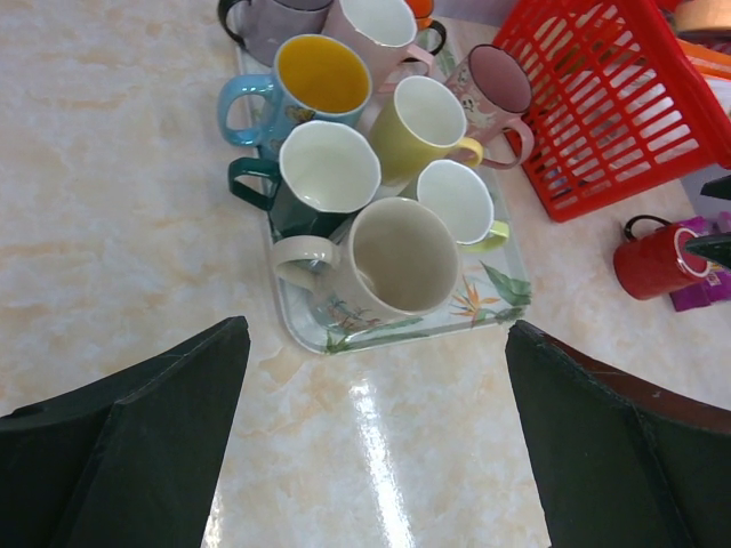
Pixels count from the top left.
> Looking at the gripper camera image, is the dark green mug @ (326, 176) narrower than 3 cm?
nope
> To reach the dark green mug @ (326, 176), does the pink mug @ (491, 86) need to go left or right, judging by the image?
left
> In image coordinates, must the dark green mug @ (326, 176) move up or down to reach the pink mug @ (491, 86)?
up
